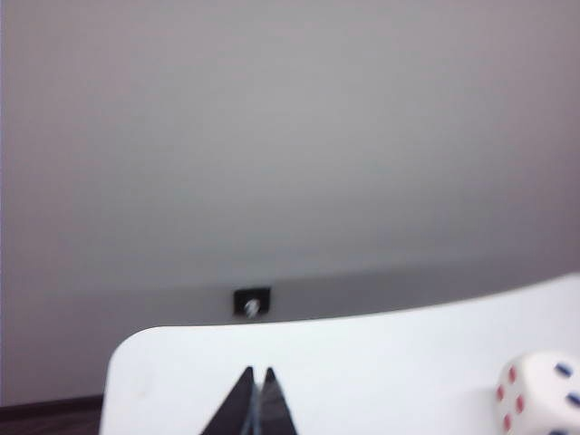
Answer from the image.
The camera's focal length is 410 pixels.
<question>Estimate the sideways and vertical offset of the die at pixel (544, 394) from the gripper's line of sight.</question>
<answer>In its own frame, the gripper should go toward the die at pixel (544, 394) by 22.8 cm right and 23.8 cm down.</answer>
<question>Measured only along the gripper's pointing direction, how far away from the fingertips is the die at pixel (544, 394)?</question>
<answer>Looking down the gripper's axis, the fingertips are behind the die at pixel (544, 394) by 18.4 cm.</answer>
